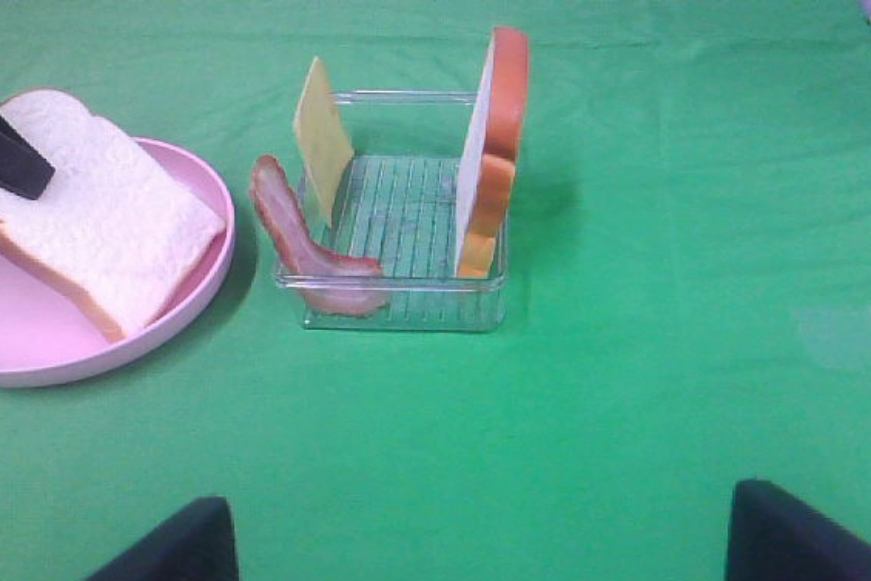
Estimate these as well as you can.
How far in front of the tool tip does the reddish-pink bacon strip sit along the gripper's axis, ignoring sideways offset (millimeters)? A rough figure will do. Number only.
337

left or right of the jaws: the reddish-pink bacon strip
left

